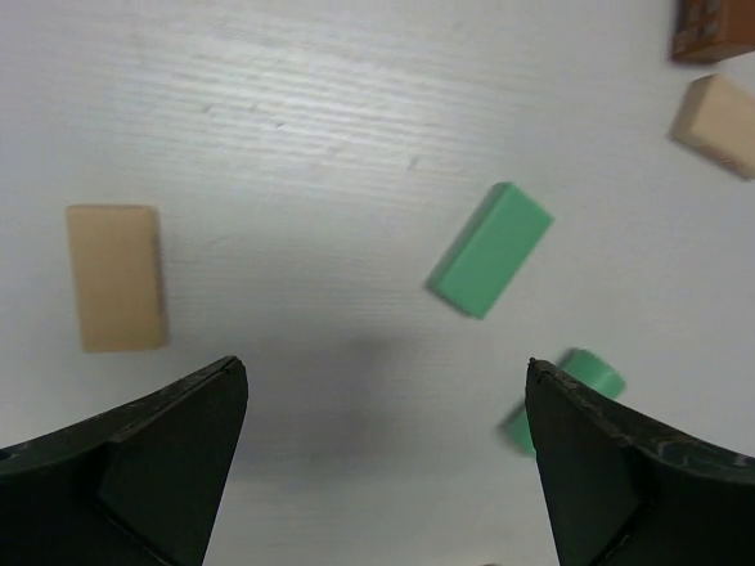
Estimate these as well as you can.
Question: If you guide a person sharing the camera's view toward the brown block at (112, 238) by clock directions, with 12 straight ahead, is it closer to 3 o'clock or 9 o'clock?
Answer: 9 o'clock

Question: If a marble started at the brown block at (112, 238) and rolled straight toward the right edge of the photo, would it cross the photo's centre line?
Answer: yes

